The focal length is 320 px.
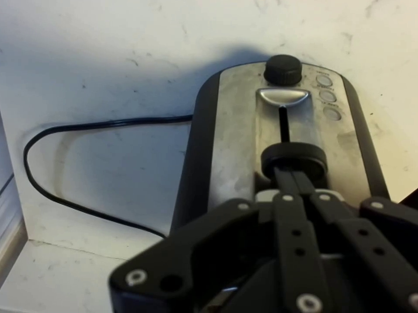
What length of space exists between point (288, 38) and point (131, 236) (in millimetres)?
398

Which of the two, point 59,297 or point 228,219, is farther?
point 59,297

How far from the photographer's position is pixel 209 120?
233 mm

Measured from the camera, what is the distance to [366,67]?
273 mm

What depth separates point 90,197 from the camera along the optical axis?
1.515 ft

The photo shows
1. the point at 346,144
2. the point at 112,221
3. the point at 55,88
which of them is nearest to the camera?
the point at 346,144

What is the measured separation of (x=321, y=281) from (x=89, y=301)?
0.185 ft

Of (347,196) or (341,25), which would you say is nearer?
(347,196)

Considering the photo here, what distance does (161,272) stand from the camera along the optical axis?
0.292 feet

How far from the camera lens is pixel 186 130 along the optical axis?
35.2cm

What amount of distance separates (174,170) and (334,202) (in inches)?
11.63

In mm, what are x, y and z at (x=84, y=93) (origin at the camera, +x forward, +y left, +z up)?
(331, 124, 64)

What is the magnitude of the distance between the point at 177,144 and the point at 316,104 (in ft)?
0.61

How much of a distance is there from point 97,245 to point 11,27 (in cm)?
38.0

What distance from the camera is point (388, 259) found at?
0.08 meters

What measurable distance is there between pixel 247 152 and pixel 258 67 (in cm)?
9.3

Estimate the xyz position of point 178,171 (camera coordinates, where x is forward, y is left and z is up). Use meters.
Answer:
(0.402, 0.037, -0.019)

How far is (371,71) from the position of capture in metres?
0.28

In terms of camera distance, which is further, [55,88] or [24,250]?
[24,250]

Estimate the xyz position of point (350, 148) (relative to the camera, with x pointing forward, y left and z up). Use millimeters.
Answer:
(197, -90, 5)

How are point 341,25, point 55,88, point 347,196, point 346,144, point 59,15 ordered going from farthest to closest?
point 55,88
point 59,15
point 341,25
point 346,144
point 347,196

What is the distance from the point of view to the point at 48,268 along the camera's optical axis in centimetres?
55.2

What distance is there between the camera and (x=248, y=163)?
18.8 centimetres
